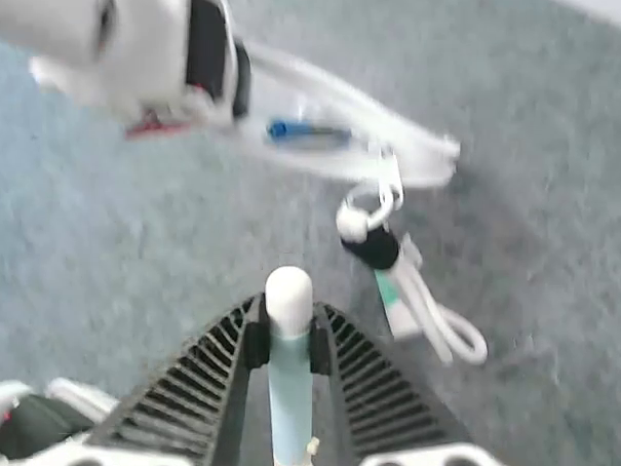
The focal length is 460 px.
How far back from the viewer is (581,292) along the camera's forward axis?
1.022ft

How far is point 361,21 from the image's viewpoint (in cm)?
46.7

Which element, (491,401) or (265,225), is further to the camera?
(265,225)

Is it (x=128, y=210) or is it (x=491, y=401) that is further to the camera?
(x=128, y=210)

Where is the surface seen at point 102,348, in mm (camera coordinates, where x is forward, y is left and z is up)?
(343, 152, -85)

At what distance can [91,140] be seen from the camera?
0.440 m

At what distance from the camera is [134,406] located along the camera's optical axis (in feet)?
0.290

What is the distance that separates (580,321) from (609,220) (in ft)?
0.272

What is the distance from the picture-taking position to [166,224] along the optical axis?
38.5cm

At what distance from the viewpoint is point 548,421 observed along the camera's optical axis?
280 mm

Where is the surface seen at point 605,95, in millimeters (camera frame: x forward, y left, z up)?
(380, -244, 114)

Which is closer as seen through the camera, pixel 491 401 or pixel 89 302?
pixel 491 401

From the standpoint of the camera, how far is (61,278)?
1.228 feet

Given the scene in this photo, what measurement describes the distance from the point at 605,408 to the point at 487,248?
0.402ft

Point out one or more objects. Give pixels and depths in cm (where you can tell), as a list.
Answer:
- zip pull ring (367, 210)
- white cap (287, 299): 12.0 cm
- pouch (344, 144)

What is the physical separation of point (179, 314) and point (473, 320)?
0.696 ft

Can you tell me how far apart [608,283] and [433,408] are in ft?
0.934

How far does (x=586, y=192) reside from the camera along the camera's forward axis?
344 millimetres
